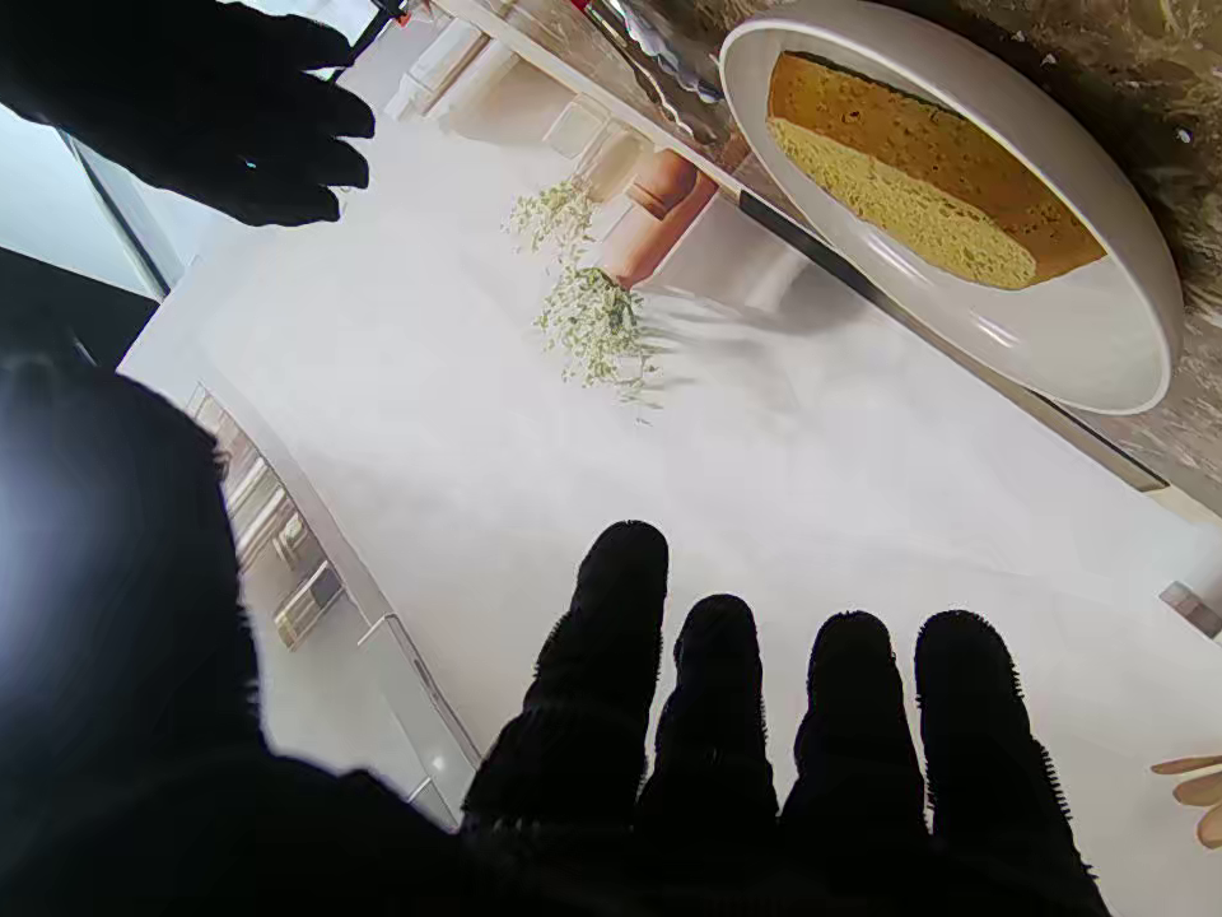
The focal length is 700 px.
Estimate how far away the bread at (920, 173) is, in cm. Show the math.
Actual size ≈ 15.2 cm
Edge pixels: (772, 77), (1070, 270)
Size in pixels = √((1070 − 772)² + (270 − 77)²) = 355 px
Depth = focal length × actual size ÷ size in pixels = 700 × 15.2 ÷ 355 = 30.0 cm
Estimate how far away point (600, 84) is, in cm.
65.1
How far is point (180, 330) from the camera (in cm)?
111.7
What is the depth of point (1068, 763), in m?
0.564
